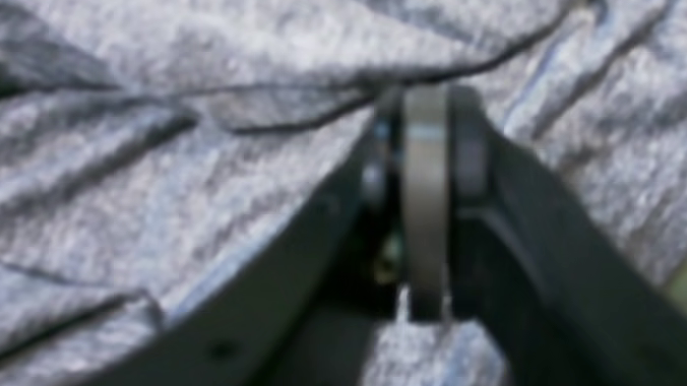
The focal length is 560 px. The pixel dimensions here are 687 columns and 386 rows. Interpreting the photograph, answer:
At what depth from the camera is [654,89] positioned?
15.6 centimetres

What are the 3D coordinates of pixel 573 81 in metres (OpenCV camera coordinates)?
(0.070, -0.034, 0.159)

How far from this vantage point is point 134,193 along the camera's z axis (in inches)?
6.98

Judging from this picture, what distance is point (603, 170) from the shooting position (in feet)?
0.531

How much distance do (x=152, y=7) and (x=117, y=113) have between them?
3.3 centimetres

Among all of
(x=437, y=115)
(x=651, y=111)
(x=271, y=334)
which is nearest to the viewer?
(x=271, y=334)

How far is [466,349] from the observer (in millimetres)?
167

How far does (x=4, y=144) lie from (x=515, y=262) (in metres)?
0.158

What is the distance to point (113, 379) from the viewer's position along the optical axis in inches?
2.35

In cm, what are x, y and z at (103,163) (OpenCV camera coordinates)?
(-6.8, -0.9, 17.6)

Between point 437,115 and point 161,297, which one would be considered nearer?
point 437,115

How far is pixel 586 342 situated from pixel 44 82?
6.71 inches

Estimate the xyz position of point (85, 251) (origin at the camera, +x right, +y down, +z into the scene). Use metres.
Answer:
(-0.072, 0.016, 0.176)

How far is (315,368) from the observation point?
0.074 metres

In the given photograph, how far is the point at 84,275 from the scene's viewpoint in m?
0.175

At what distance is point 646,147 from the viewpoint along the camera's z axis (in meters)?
0.159

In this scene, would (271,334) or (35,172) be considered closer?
(271,334)

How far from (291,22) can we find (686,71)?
12.1 centimetres

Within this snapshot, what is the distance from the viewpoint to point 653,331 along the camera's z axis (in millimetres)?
57

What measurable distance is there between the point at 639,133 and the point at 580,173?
0.023 metres

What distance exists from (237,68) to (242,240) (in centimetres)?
5.0

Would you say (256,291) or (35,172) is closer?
(256,291)

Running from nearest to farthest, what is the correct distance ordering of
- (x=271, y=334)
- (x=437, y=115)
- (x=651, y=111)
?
(x=271, y=334)
(x=437, y=115)
(x=651, y=111)
